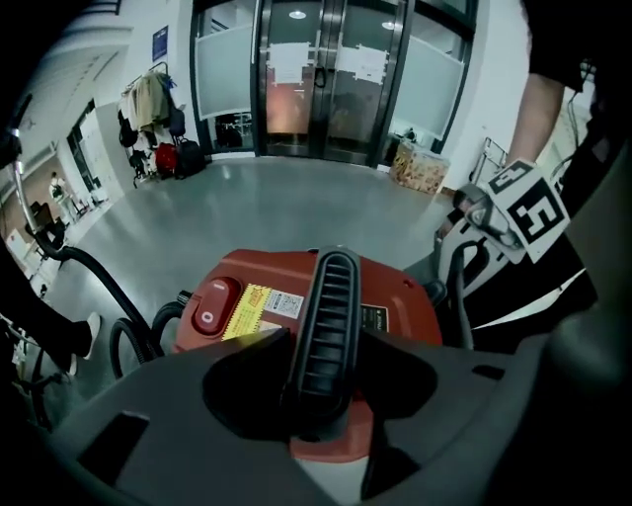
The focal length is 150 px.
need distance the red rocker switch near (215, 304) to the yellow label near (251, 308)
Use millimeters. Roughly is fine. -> 34 millimetres
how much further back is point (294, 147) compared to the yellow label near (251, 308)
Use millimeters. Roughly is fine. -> 1691 millimetres
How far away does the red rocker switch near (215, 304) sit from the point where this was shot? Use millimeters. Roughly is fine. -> 114 millimetres
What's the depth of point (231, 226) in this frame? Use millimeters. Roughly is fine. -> 839 millimetres
